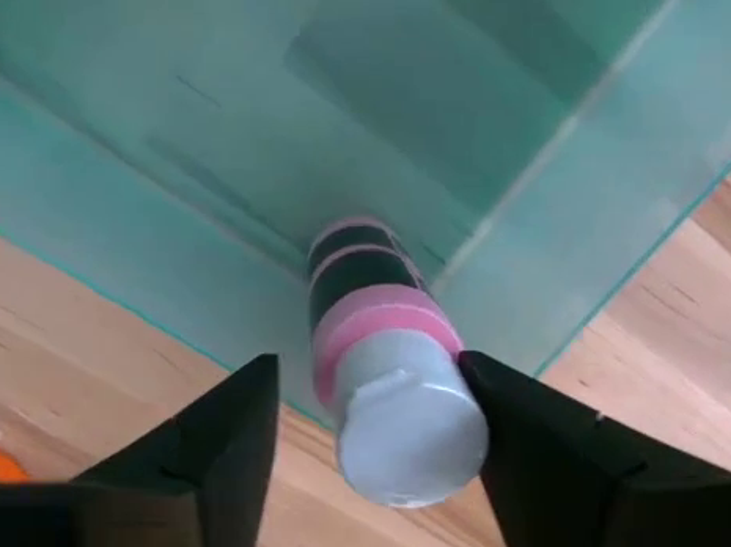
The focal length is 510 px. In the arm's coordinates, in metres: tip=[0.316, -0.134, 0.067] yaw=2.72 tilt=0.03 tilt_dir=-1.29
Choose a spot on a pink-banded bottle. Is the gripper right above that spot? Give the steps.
Pink-banded bottle: at (384, 378)
Going straight down, the gripper lands at: (377, 368)
Error right in the image ≈ -0.001 m
Error up in the image ≈ 0.012 m
Image right, in the arm's axes = (cos(yaw), sin(yaw)) = (cos(2.72), sin(2.72)) = (-0.912, 0.409)
Image up, in the arm's axes = (-sin(yaw), cos(yaw)) = (-0.409, -0.912)
Move = error right × image right + error up × image up = -0.001 × (-0.912, 0.409) + 0.012 × (-0.409, -0.912) = (-0.004, -0.011) m
New position = tip + move = (0.316, -0.134) + (-0.004, -0.011) = (0.312, -0.145) m
Distance to move = √((-0.004)² + (-0.011)²) = 0.012 m
Lined up (within 0.02 m)? 0.012 < 0.02, so yes
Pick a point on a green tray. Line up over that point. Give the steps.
Green tray: at (131, 142)
Going straight down, the gripper lands at: (377, 368)
Error right in the image ≈ -0.077 m
Error up in the image ≈ 0.041 m
Image right, in the arm's axes = (cos(yaw), sin(yaw)) = (cos(2.72), sin(2.72)) = (-0.912, 0.409)
Image up, in the arm's axes = (-sin(yaw), cos(yaw)) = (-0.409, -0.912)
Move = error right × image right + error up × image up = -0.077 × (-0.912, 0.409) + 0.041 × (-0.409, -0.912) = (0.053, -0.069) m
New position = tip + move = (0.316, -0.134) + (0.053, -0.069) = (0.369, -0.203) m
Distance to move = √(0.053² + (-0.069)²) = 0.087 m
Lined up before moving (within 0.02 m)? 0.087 ≥ 0.02, so no
